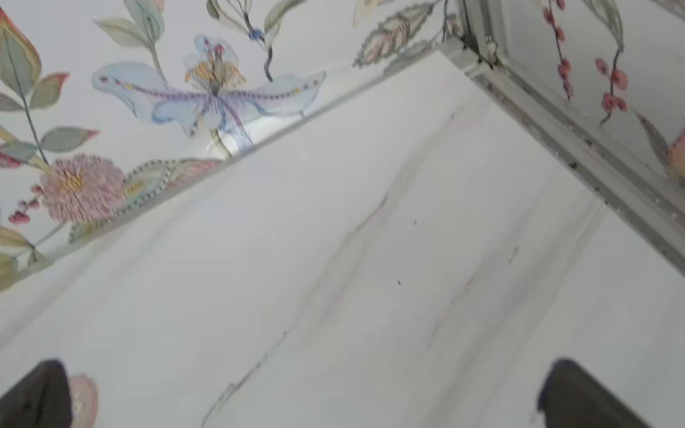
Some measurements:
Which is the closer of the two, the spot at [532, 352] or the spot at [200, 179]?
The closer one is the spot at [532, 352].
distance camera the spot at [563, 273]
That's 13.4 inches.
Quick check: how far is the spot at [563, 273] from the spot at [252, 234]?
Close to 9.7 inches.
The spot at [532, 352] and the spot at [645, 199]: distance?
They're about 5.9 inches apart.
